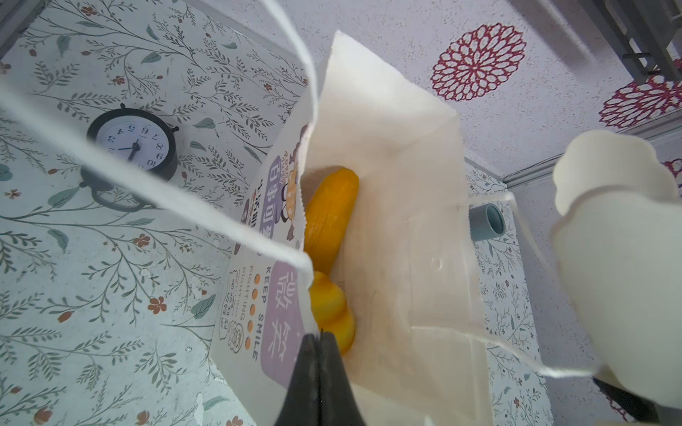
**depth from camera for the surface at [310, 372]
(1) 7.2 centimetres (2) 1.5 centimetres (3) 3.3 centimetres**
1

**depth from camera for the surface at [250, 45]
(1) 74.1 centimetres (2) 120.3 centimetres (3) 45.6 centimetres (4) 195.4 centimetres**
3

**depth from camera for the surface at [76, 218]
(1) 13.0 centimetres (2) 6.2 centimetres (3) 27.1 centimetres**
3

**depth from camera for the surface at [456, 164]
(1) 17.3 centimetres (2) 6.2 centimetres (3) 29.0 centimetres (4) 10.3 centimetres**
1

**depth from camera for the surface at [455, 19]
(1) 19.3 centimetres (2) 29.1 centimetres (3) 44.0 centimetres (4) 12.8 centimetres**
3

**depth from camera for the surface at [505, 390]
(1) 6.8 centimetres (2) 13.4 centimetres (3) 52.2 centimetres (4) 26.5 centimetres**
3

